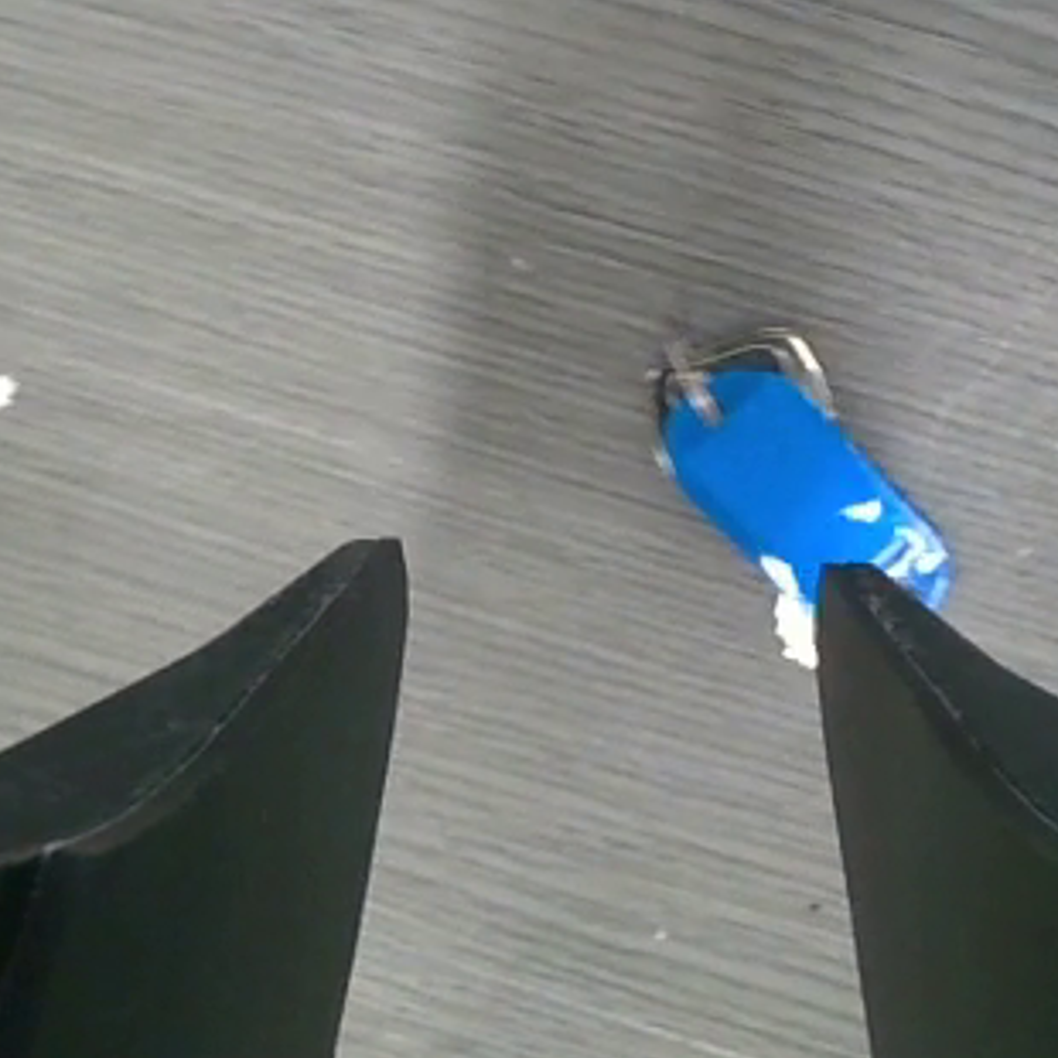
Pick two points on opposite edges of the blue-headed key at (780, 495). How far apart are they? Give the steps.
Real size ≈ 2.3 cm
Endpoints: (721, 535), (857, 445)
Size in pixels = sqrt((857 - 721)^2 + (535 - 445)^2) = 163 px
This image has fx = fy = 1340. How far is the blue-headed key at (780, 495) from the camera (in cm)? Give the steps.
Distance = focal length * real size / size in pixels = 1340 * 2.3 / 163 = 18.9 cm
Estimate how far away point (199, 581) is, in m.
0.204
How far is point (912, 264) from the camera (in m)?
0.182
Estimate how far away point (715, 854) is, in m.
0.210
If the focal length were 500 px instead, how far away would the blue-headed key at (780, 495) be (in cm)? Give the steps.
Distance = focal length * real size / size in pixels = 500 * 2.3 / 163 = 7.1 cm
